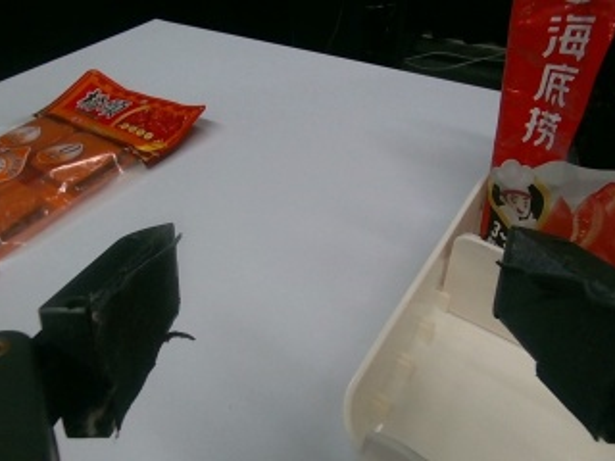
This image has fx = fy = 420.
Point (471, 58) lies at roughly 78 inches from the camera.
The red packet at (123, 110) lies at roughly 16 inches from the camera.
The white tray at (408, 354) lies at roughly 8 inches from the camera.
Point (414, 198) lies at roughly 13 inches from the camera.
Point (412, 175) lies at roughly 14 inches from the camera.
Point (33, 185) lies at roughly 13 inches from the camera.
